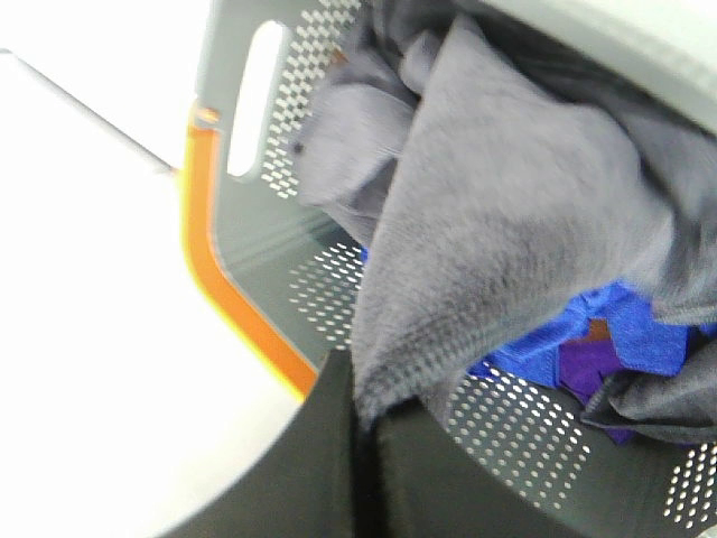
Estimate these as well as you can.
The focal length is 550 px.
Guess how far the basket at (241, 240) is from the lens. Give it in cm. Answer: 42.0 cm.
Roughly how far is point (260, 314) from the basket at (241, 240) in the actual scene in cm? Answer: 5.8 cm.
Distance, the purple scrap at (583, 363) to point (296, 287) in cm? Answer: 22.7 cm.
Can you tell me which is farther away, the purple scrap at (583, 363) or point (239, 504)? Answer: The purple scrap at (583, 363).
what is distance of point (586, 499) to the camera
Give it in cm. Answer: 37.6 cm.
